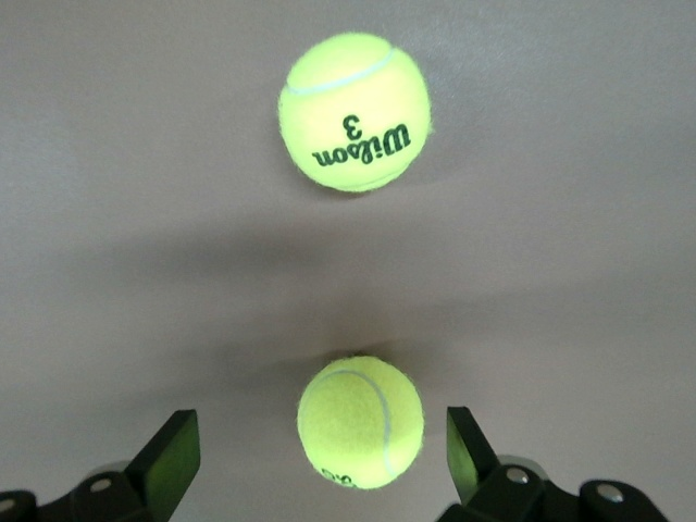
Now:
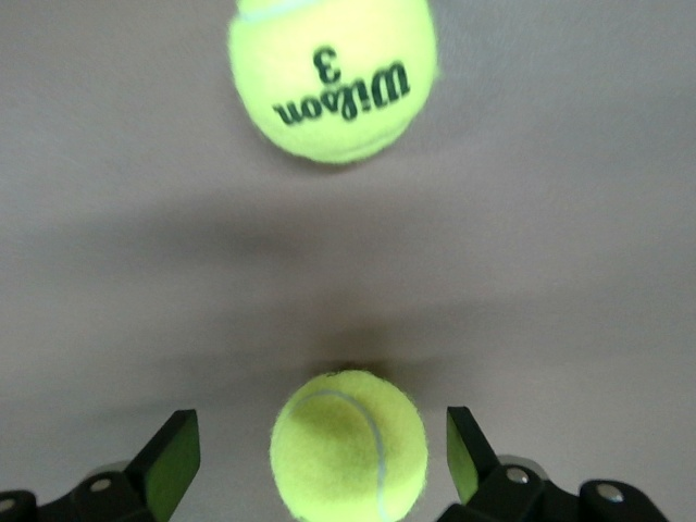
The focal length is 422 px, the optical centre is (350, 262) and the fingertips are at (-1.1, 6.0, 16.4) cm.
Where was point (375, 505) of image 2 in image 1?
[382, 456]
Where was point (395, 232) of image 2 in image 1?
[398, 245]
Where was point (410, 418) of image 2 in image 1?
[410, 392]
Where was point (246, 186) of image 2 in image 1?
[281, 207]
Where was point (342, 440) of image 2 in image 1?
[357, 406]
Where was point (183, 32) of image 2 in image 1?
[238, 90]
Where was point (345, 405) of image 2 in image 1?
[358, 380]
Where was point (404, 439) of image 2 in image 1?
[404, 407]
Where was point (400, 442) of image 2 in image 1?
[402, 409]
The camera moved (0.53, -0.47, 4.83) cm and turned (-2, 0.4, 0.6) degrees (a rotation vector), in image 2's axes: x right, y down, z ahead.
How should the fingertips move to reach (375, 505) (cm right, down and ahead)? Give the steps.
In image 1: (382, 456)
Lens distortion: small
Corrected for the turn = (382, 456) rotated by (2, -0.4, -0.6) degrees = (380, 438)
Shift in y = 438 − 505 = -67 px
Pixels from centre = 438 − 262 = 176 px
Depth = (focal length × move down − pixels from centre × move ahead) / shift = (422 × (-0.47) − 176 × 4.83) / (-67) = (-198.34 − 850.08) / (-67) = -1048.42 / (-67) = 15.6 cm
Right of the camera = (x − centre x) × depth / focal length = (375 − 350) × 15.6 / 422 = 0.9 cm
Down from the camera = (y − centre y) × depth / focal length = (505 − 262) × 15.6 / 422 = 9.0 cm
From the fingertips = (right, down, depth) − fingertips = (0.9, 9.0, 15.6) − (-1.1, 6.0, 16.4) = (2.0, 3.0, -0.8) cm
Between the fingers? no
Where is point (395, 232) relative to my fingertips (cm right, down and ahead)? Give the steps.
In image 1: (398, 245)
Lens distortion: small
Corrected for the turn = (398, 245) rotated by (2, -0.4, -0.6) degrees = (395, 230)
Shift in y = 230 − 232 = -2 px, too small to triangulate
Depth ≈ 18.8 cm
Right of the camera = (x − centre x) × depth / focal length = (395 − 350) × 18.8 / 422 = 2.0 cm
Down from the camera = (y − centre y) × depth / focal length = (232 − 262) × 18.8 / 422 = -1.3 cm
From the fingertips = (right, down, depth) − fingertips = (2.0, -1.3, 18.8) − (-1.1, 6.0, 16.4) = (3.1, -7.3, 2.4) cm
Between the fingers? no
